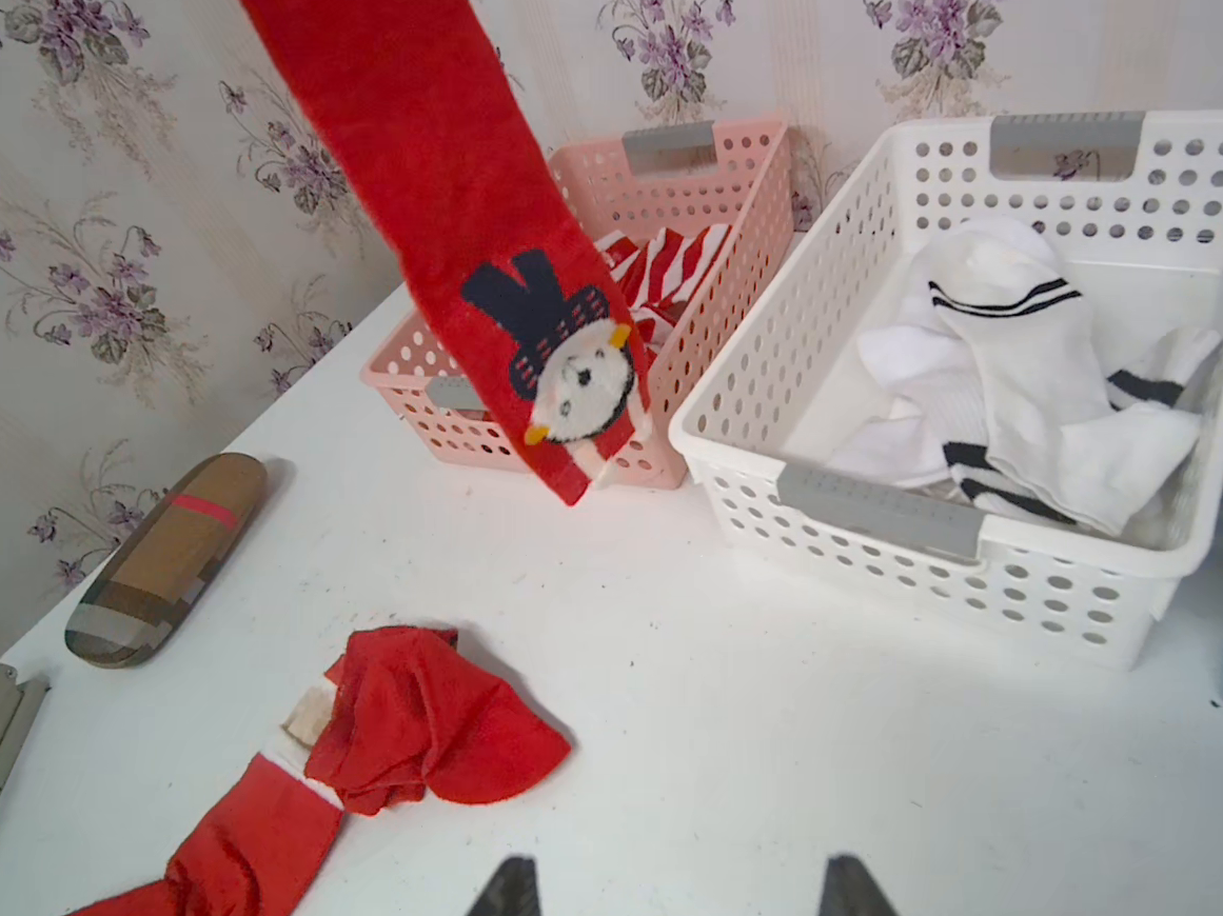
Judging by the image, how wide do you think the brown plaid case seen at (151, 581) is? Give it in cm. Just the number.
6

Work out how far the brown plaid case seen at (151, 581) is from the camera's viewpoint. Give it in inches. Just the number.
18

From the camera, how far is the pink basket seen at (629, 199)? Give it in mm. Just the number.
612

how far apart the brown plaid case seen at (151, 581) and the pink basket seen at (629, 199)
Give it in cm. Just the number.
45

